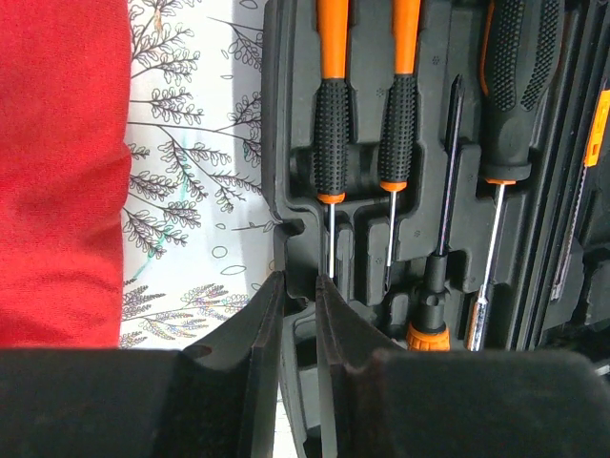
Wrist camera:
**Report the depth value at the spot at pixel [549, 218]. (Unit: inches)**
About 7.8 in.

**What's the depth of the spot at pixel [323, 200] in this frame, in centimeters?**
About 14.5 cm.

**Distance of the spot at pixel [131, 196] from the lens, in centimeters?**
About 14.2 cm.

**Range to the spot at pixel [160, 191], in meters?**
About 0.146 m.

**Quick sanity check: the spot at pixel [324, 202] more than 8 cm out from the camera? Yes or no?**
Yes.

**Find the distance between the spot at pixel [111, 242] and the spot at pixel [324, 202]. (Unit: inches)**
About 3.2 in.

